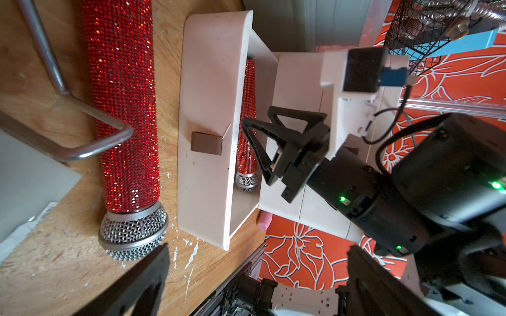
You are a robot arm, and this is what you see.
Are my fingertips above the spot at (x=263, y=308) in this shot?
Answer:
Yes.
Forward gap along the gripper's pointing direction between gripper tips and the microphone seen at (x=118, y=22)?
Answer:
8.1 centimeters.
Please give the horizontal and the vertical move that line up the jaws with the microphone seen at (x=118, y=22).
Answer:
Left by 9.1 centimeters, then up by 10.8 centimeters.
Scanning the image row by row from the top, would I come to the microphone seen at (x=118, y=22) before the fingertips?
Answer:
Yes.
